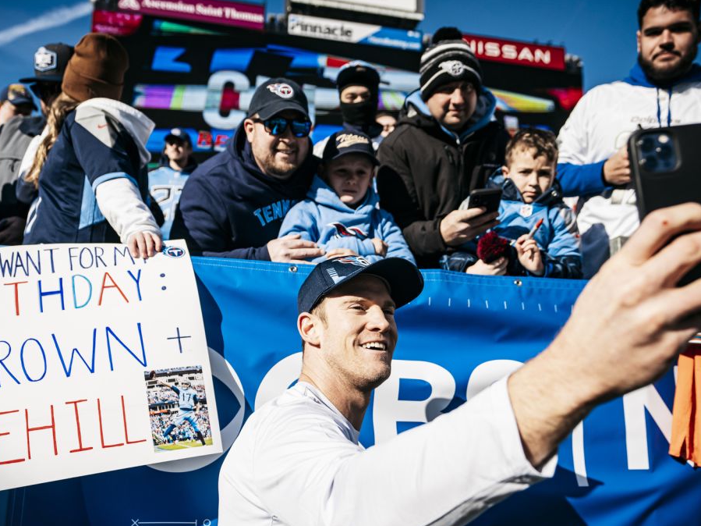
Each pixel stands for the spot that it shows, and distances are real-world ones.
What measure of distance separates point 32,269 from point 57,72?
1.70 metres

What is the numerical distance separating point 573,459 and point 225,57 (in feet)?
72.2

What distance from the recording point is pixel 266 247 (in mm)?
3158

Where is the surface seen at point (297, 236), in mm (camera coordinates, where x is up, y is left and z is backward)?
(134, 274, -3184)

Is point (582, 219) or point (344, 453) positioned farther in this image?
point (582, 219)

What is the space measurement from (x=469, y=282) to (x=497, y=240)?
330 mm

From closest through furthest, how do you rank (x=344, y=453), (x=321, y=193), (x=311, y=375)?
1. (x=344, y=453)
2. (x=311, y=375)
3. (x=321, y=193)

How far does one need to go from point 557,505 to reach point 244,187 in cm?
222

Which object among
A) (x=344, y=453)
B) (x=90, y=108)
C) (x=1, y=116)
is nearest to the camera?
(x=344, y=453)

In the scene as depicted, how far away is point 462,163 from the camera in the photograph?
13.2ft

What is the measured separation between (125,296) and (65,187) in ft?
2.54

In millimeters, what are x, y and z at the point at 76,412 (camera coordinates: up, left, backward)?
(-578, 1061, -2361)

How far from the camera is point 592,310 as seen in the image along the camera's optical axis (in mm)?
900

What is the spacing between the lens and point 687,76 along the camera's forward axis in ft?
13.3

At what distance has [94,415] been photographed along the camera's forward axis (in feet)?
7.78

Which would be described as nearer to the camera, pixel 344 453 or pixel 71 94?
pixel 344 453

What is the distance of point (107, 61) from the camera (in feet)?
10.7

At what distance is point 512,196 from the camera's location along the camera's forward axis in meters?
3.85

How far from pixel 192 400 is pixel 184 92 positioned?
20.5 m

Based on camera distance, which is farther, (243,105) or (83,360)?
(243,105)

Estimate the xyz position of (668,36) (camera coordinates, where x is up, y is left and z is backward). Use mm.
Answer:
(1397, -1956, -3968)

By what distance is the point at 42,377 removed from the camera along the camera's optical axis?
7.79 ft

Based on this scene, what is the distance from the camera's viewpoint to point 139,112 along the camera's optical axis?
10.7 feet
